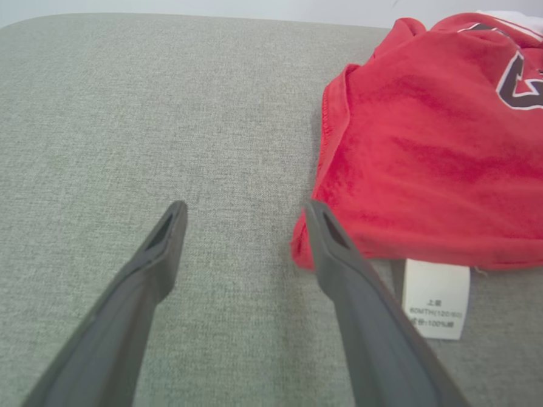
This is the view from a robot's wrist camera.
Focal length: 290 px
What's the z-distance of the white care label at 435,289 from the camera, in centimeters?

I'd say 13.0 centimeters.

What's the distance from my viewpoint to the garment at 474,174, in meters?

Looks like 0.157 meters.

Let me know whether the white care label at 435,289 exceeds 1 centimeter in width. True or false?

True

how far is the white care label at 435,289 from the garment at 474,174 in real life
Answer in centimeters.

About 7.4 centimeters apart.

